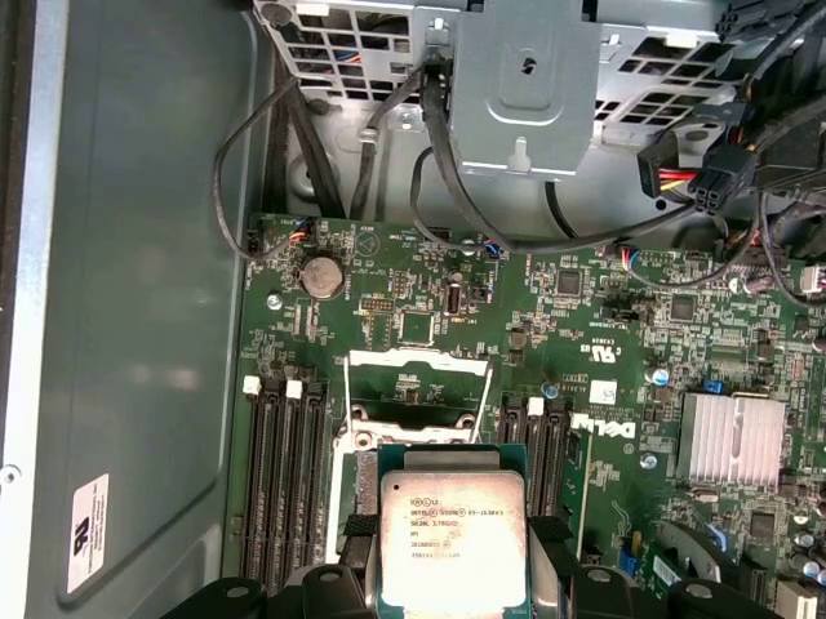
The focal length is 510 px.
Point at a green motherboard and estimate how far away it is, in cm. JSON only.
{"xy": [492, 344], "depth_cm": 25.6}
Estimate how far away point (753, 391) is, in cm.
25.5
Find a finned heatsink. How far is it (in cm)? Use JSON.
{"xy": [732, 435], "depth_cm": 24.5}
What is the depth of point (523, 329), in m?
0.26
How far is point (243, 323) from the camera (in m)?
0.26
